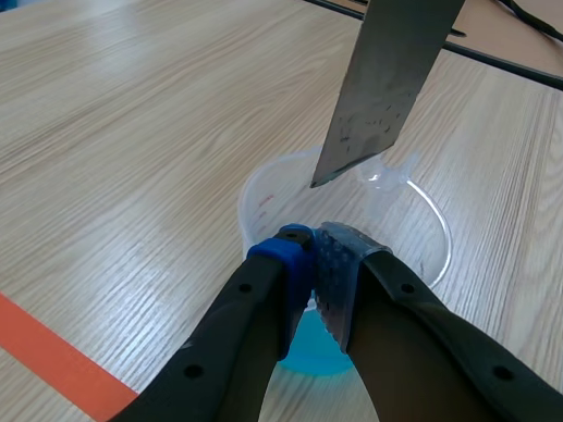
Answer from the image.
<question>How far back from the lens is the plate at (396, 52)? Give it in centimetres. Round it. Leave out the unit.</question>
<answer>13</answer>
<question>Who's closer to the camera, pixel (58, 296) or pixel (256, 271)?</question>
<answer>pixel (256, 271)</answer>
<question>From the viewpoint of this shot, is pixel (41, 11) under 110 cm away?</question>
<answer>yes</answer>
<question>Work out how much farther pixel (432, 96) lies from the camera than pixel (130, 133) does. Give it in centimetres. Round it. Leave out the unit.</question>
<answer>11</answer>
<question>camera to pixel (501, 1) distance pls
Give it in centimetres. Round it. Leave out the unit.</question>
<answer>70</answer>
